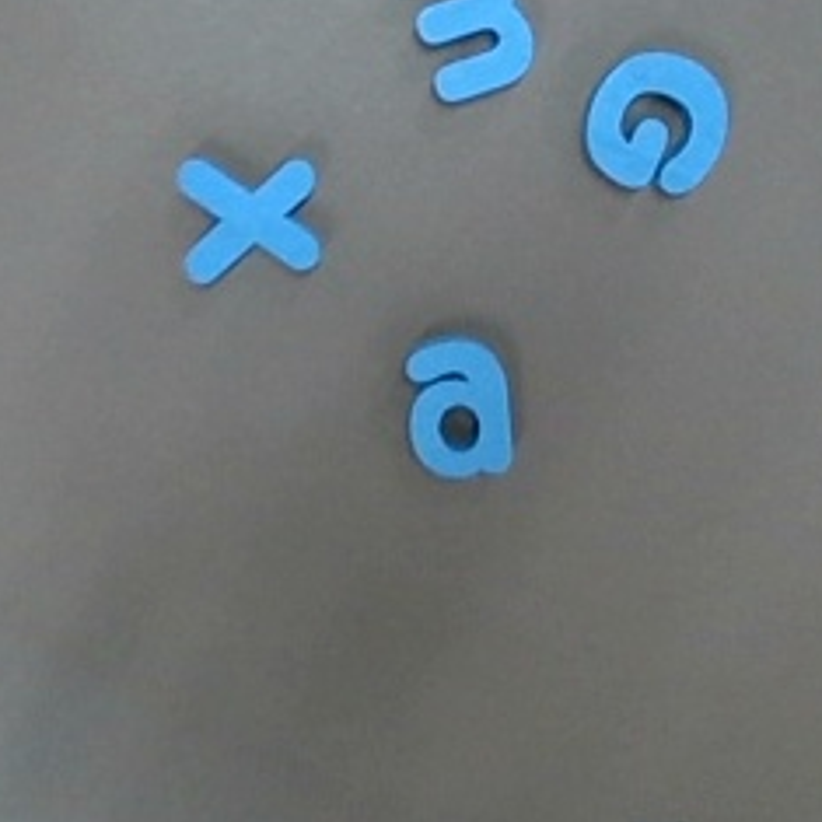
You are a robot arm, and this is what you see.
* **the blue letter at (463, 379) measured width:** 2.4 centimeters.
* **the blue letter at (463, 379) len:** 3.4 centimeters.
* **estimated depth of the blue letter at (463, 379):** 32.2 centimeters.
